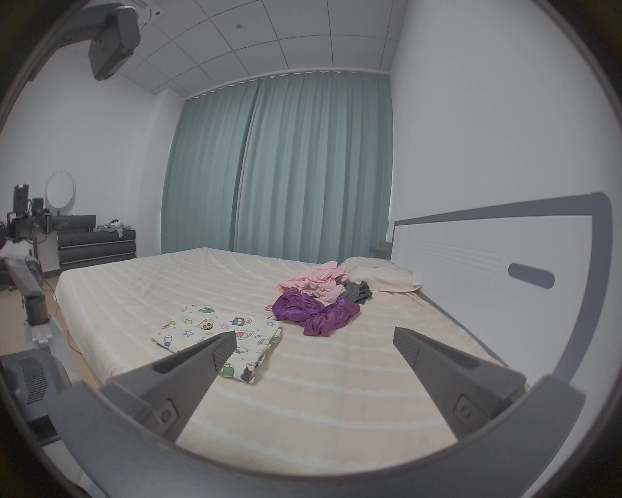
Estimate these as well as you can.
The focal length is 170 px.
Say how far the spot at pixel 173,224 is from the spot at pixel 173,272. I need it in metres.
1.865 metres.

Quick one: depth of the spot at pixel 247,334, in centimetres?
40.1 centimetres.

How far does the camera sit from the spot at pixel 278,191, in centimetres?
180.2 centimetres.

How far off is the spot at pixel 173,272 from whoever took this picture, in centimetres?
81.0 centimetres.

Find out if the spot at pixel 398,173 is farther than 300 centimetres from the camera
No.

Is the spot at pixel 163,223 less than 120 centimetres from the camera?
No.

